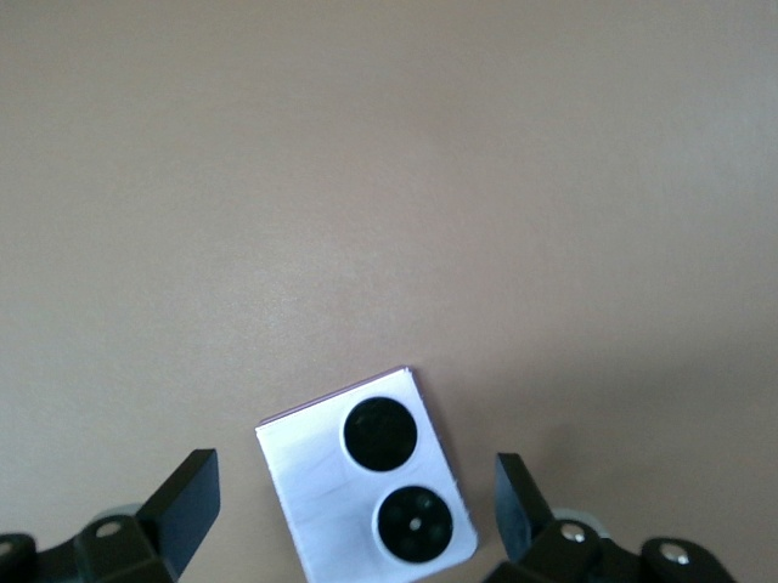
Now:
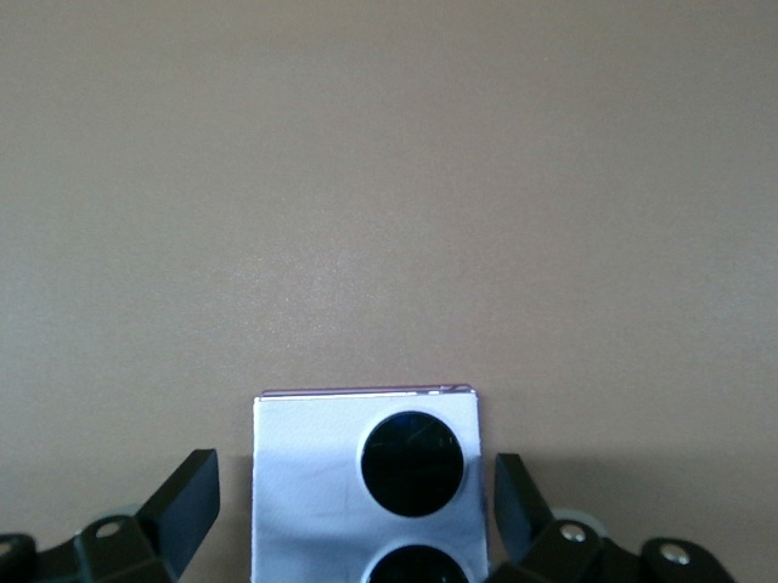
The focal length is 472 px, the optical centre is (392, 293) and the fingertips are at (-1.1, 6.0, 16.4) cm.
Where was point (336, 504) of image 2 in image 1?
[337, 480]
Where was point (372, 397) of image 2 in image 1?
[339, 398]
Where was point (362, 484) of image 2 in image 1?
[351, 459]
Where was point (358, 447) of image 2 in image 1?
[339, 435]
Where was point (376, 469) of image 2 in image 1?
[357, 444]
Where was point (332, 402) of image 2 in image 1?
[311, 412]
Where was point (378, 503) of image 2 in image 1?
[366, 468]
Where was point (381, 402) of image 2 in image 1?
[346, 399]
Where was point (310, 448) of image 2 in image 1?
[308, 451]
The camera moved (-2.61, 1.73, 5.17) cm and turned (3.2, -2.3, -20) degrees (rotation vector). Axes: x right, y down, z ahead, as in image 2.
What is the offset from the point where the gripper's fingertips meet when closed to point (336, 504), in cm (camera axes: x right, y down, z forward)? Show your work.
Same point in image 1: (337, 480)
Lens distortion: small
Without the rotation = (337, 480) rotated by (-3.2, 2.3, 20) degrees = (289, 482)
Parallax in x = 289 - 336 = -47 px
Pixels from centre = 289 - 392 = -103 px
Depth = (focal length × move right - pixels from centre × move ahead) / parallax = (472 × (-2.61) - (-103) × 5.17) / (-47) = (-1231.92 - (-532.51)) / (-47) = -699.41 / (-47) = 14.9 cm
Right of the camera = (x - centre x) × depth / focal length = (336 - 392) × 14.9 / 472 = -1.8 cm
Down from the camera = (y - centre y) × depth / focal length = (504 - 293) × 14.9 / 472 = 6.7 cm
Offset = (right, down, depth) - fingertips = (-1.8, 6.7, 14.9) - (-1.1, 6.0, 16.4) = (-0.7, 0.7, -1.5) cm
Is that point where the fingertips would close? yes
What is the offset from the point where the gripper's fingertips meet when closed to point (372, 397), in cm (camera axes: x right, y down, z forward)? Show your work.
Same point in image 1: (339, 398)
Lens distortion: small
Without the rotation = (339, 398) rotated by (-3.2, 2.3, 20) degrees = (320, 403)
Parallax in x = 320 - 372 = -52 px
Pixels from centre = 320 - 392 = -72 px
Depth = (focal length × move right - pixels from centre × move ahead) / parallax = (472 × (-2.61) - (-72) × 5.17) / (-52) = (-1231.92 - (-372.24)) / (-52) = -859.68 / (-52) = 16.5 cm
Right of the camera = (x - centre x) × depth / focal length = (372 - 392) × 16.5 / 472 = -0.7 cm
Down from the camera = (y - centre y) × depth / focal length = (397 - 293) × 16.5 / 472 = 3.6 cm
Offset = (right, down, depth) - fingertips = (-0.7, 3.6, 16.5) - (-1.1, 6.0, 16.4) = (0.4, -2.4, 0.1) cm
Is that point where the fingertips would close? no
